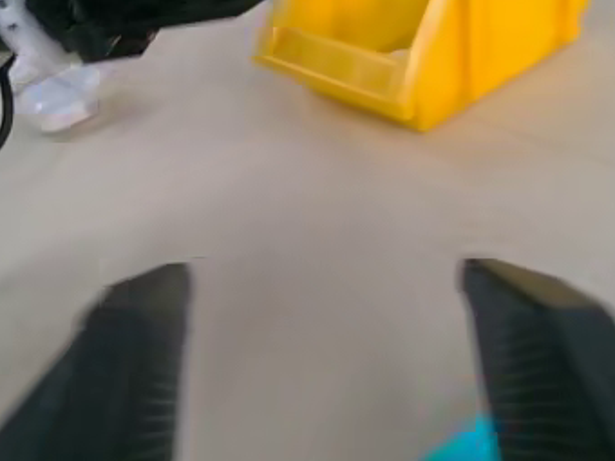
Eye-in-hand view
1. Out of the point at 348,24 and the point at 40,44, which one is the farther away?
The point at 348,24.
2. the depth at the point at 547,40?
About 43.4 centimetres.
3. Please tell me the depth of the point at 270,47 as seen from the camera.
About 43.1 centimetres.
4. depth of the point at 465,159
About 37.4 centimetres.
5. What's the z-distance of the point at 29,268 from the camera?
About 34.8 centimetres.
